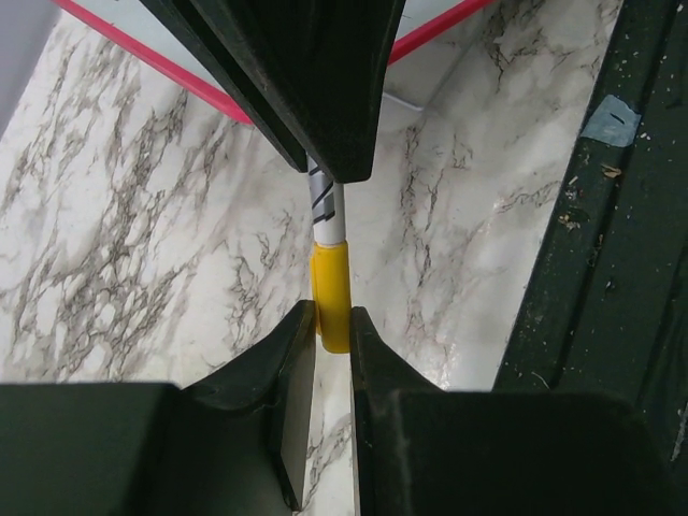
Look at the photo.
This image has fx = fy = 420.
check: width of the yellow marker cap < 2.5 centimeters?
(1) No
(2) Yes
2
